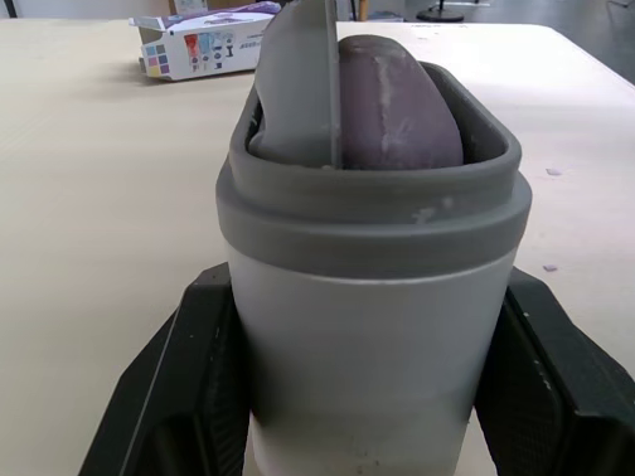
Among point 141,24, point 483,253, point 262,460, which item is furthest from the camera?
point 141,24

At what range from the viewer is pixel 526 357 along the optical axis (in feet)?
0.216

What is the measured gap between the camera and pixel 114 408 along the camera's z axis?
0.060 metres

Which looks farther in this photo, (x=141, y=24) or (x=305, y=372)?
(x=141, y=24)

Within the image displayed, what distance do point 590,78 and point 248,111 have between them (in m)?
0.389

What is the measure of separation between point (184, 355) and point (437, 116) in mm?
48

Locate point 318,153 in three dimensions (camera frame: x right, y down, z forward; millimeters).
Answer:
(0, -11, 64)

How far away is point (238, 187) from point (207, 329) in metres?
0.020

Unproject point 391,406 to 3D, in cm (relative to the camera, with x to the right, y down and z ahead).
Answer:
(1.1, 2.4, 7.0)

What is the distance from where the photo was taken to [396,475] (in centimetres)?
7.7

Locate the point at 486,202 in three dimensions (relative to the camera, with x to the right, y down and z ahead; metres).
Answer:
(0.021, -0.004, 0.060)

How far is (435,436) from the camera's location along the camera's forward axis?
76 mm

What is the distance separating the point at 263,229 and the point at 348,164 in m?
0.014

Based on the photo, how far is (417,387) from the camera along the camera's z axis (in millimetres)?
69

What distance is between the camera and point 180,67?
1.192 ft

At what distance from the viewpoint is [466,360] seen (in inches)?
2.76

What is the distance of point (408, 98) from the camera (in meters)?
0.069

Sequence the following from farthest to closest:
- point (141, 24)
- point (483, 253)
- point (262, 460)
point (141, 24) → point (262, 460) → point (483, 253)

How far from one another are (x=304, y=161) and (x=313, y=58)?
15mm

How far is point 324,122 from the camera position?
0.212 feet

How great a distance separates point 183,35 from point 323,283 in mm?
346

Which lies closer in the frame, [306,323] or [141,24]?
[306,323]

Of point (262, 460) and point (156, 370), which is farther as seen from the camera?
point (262, 460)
